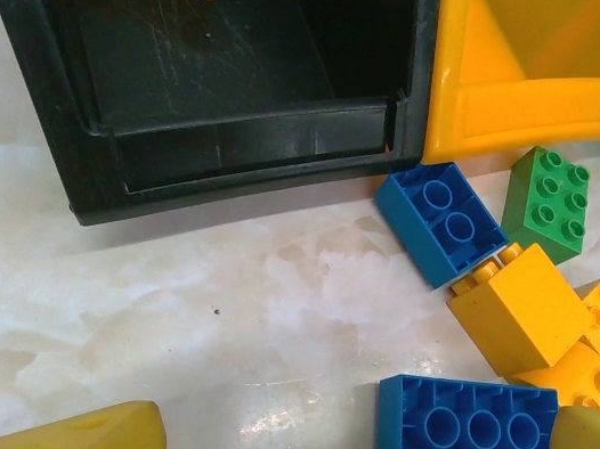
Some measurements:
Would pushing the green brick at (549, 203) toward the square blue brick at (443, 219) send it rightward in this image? no
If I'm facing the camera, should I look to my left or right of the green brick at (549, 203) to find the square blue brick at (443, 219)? right
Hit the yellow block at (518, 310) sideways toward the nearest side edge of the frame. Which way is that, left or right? right
